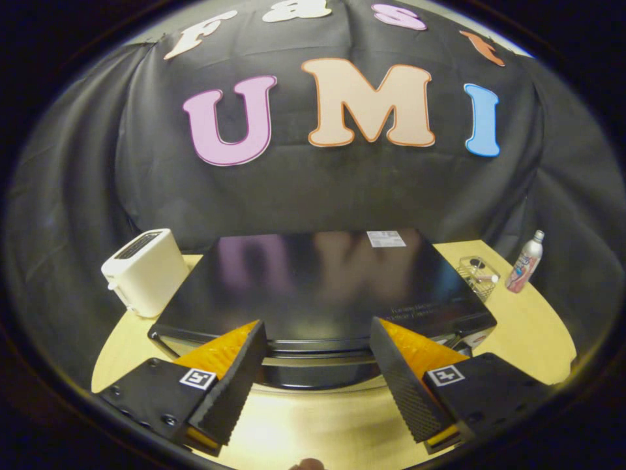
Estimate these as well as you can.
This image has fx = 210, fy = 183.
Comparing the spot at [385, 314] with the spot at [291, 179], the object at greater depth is the spot at [291, 179].
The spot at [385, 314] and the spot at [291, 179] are 0.463 meters apart.
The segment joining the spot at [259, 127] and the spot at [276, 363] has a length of 0.548 meters.
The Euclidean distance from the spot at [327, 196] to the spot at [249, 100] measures 0.369 meters.
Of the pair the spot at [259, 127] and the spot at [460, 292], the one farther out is the spot at [259, 127].
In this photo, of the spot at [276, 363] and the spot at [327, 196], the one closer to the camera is the spot at [276, 363].
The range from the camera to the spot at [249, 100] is 0.425 meters.
